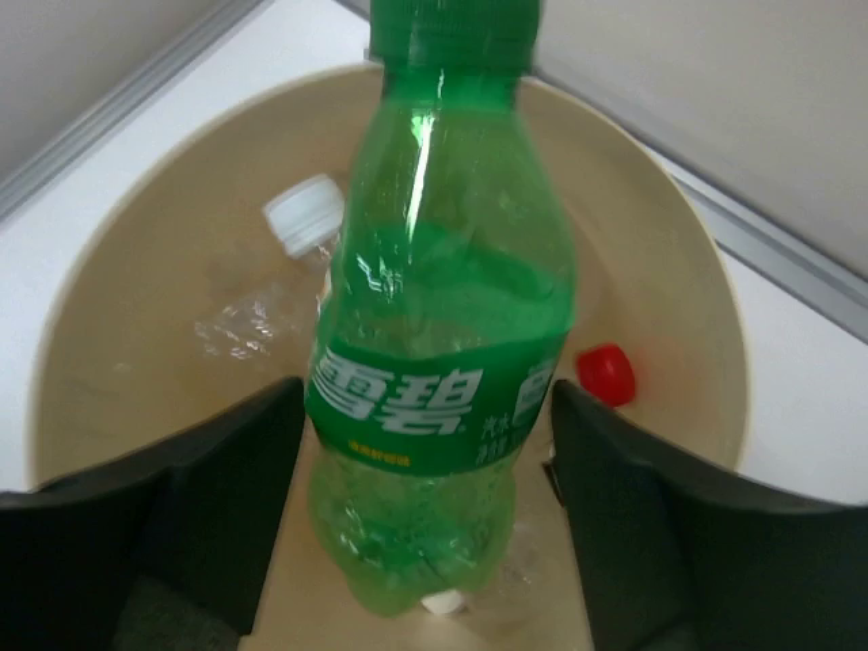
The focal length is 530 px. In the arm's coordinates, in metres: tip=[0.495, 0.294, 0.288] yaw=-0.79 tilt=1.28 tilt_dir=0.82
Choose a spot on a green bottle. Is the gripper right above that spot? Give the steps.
Green bottle: pixel (441, 341)
Going straight down, the gripper lands at: (425, 389)
Offset right in the picture ≈ 0.010 m
Offset up in the picture ≈ 0.001 m
Picture right, in the arm's axes = (cos(yaw), sin(yaw)) = (cos(-0.79), sin(-0.79)) = (0.704, -0.710)
Picture up, in the arm's axes = (-sin(yaw), cos(yaw)) = (0.710, 0.704)
Move = offset right × picture right + offset up × picture up = 0.010 × (0.704, -0.710) + 0.001 × (0.710, 0.704) = (0.008, -0.006) m
Goal = tip + move = (0.495, 0.294) + (0.008, -0.006) = (0.503, 0.288) m
Length of the move = √(0.008² + (-0.006)²) = 0.010 m
Lined up (within 0.02 m)? 0.010 < 0.02, so yes
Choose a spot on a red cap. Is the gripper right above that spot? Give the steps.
Red cap: pixel (606, 376)
Going straight down, the gripper lands at: (425, 389)
Offset right in the picture ≈ 0.068 m
Offset up in the picture ≈ 0.034 m
Picture right, in the arm's axes = (cos(yaw), sin(yaw)) = (cos(-0.79), sin(-0.79)) = (0.704, -0.710)
Picture up, in the arm's axes = (-sin(yaw), cos(yaw)) = (0.710, 0.704)
Move = offset right × picture right + offset up × picture up = 0.068 × (0.704, -0.710) + 0.034 × (0.710, 0.704) = (0.072, -0.024) m
Goal = tip + move = (0.495, 0.294) + (0.072, -0.024) = (0.567, 0.270) m
Length of the move = √(0.072² + (-0.024)²) = 0.076 m
Lined up (within 0.02 m)? 0.076 ≥ 0.02, so no
